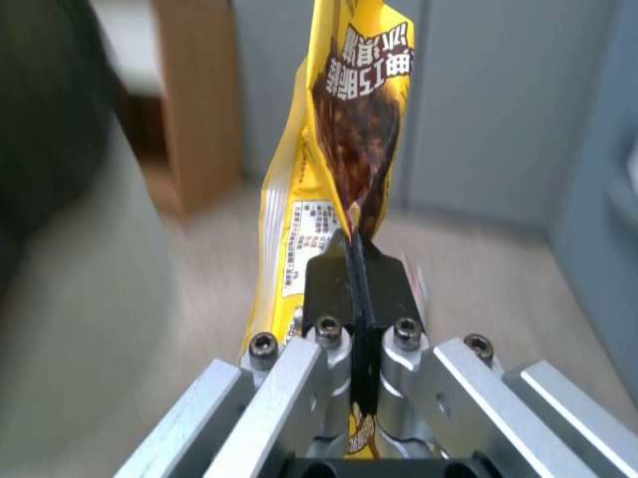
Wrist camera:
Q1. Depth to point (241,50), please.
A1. ~0.99 m

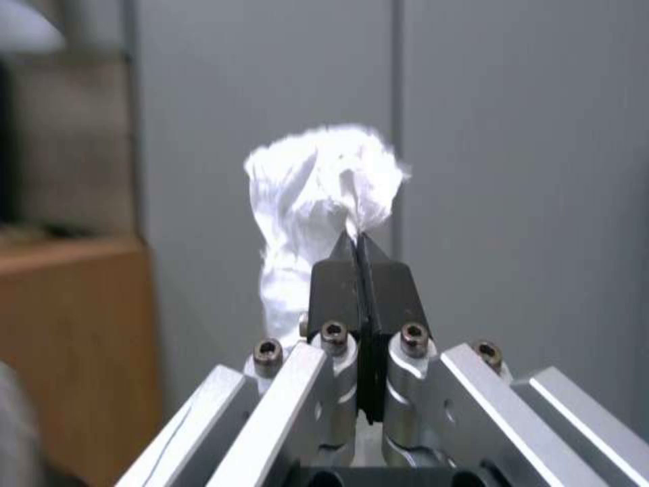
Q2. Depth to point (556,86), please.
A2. ~0.48 m

